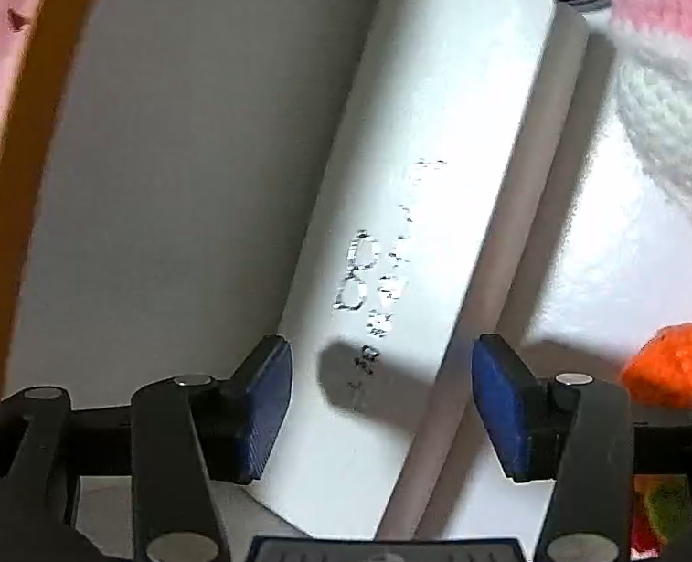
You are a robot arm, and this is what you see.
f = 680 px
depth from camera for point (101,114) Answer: 0.118 m
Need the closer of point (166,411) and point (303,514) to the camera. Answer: point (166,411)
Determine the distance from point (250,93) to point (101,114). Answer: 0.039 m
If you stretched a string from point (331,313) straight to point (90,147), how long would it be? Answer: 0.073 m
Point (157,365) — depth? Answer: 0.156 m
